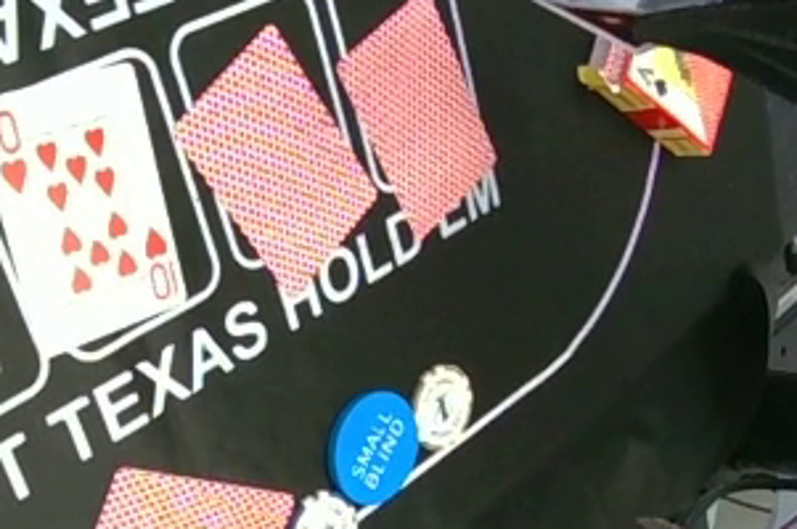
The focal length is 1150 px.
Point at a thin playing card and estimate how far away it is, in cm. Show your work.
Location: (263, 138)
Edge pixels: (222, 75), (336, 247)
Size in the image = sqrt((336 - 222)^2 + (247 - 75)^2) = 206 px
Real size: about 8.5 cm
Distance from the camera = focal length * real size / size in the image = 1150 * 8.5 / 206 = 47.5 cm
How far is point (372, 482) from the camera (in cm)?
49.9
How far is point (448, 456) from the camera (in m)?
0.537
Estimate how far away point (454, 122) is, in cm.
50.4
